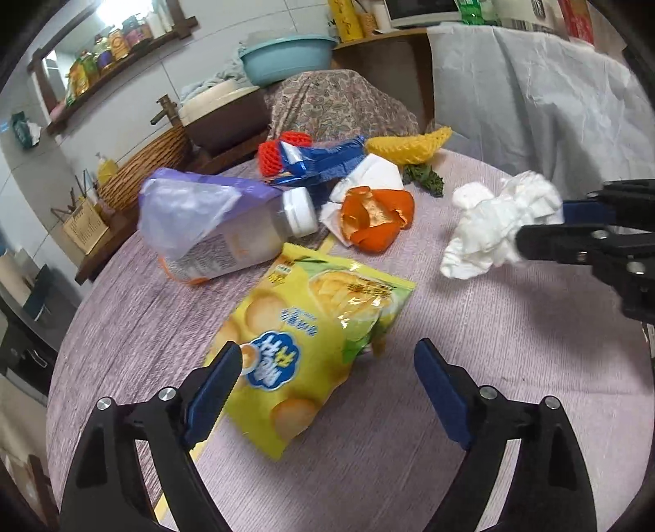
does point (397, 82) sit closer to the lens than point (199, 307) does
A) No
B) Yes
A) No
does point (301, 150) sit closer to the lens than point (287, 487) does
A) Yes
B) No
B) No
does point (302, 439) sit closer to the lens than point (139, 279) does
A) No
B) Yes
B) Yes
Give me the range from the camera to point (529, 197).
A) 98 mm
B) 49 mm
A) 98 mm
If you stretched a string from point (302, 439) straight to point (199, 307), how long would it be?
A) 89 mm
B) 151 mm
B) 151 mm
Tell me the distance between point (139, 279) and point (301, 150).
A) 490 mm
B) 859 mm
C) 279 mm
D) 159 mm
C) 279 mm
